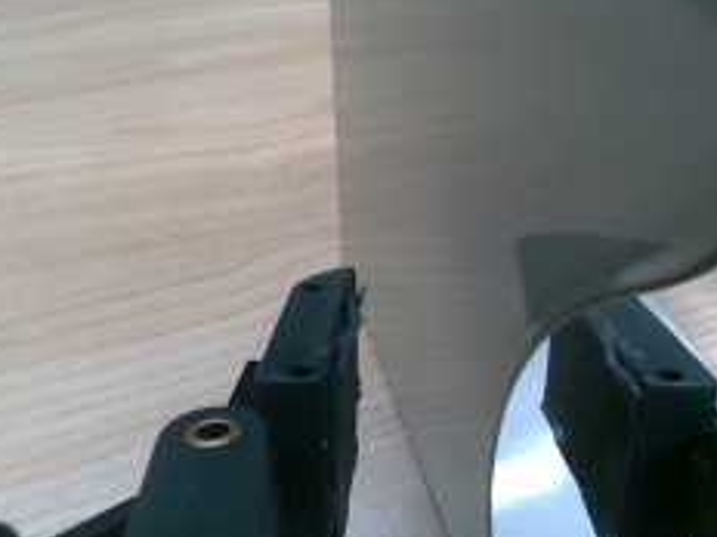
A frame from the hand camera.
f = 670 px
| Distance (point column 295, row 449, point column 338, row 233) (millimetres) | 149 |
| camera-to-point column 662, row 356 distance (millimetres) | 79 |
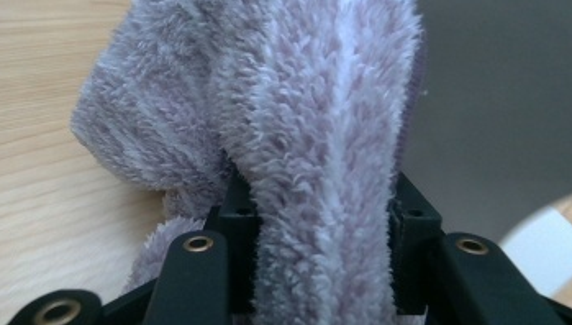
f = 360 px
| Distance (point column 415, row 255, point column 200, row 114) (millimetres) | 66 |
| camera-to-point column 200, row 114 distance (millimetres) | 100 |
